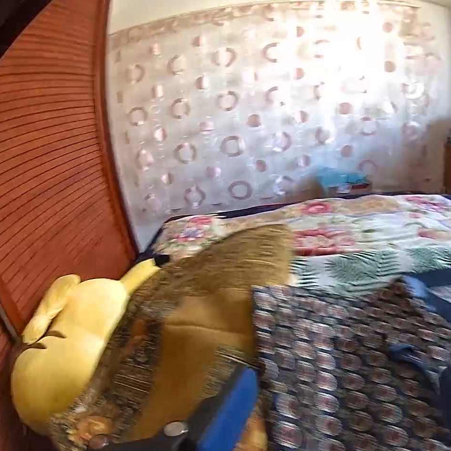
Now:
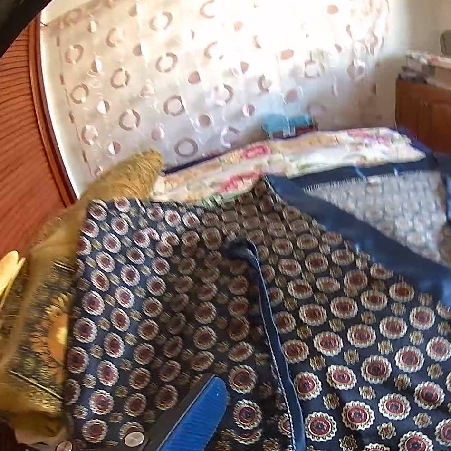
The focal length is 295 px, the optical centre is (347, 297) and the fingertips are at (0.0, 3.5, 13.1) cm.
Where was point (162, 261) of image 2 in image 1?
[325, 355]
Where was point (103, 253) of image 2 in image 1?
[280, 349]
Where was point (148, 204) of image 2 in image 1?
[299, 291]
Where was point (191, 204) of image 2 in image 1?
[337, 294]
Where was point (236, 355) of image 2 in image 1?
[429, 449]
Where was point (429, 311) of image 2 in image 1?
out of view
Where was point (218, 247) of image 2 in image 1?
[379, 347]
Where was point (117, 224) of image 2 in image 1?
[283, 315]
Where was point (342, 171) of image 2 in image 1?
out of view
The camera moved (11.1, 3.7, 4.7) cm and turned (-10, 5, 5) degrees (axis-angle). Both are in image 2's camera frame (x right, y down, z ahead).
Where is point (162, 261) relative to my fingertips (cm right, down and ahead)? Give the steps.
Match in image 1: (325, 355)
Lens distortion: too large to triangulate
Depth by eye ~ 20.1 cm
Right of the camera ~ -14.8 cm
Down from the camera ~ -2.9 cm
Offset = (right, down, depth) - fingertips = (-14.8, -2.9, 20.1) - (0.0, 3.5, 13.1) = (-14.8, -6.4, 7.0) cm
Between the fingers? no
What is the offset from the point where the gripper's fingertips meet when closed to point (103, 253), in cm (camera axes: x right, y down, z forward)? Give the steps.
Match in image 1: (280, 349)
Lens distortion: too large to triangulate
Depth by eye ~ 15.5 cm
Right of the camera ~ -17.5 cm
Down from the camera ~ -3.2 cm
Offset = (right, down, depth) - fingertips = (-17.5, -3.2, 15.5) - (0.0, 3.5, 13.1) = (-17.5, -6.7, 2.4) cm
Between the fingers? no
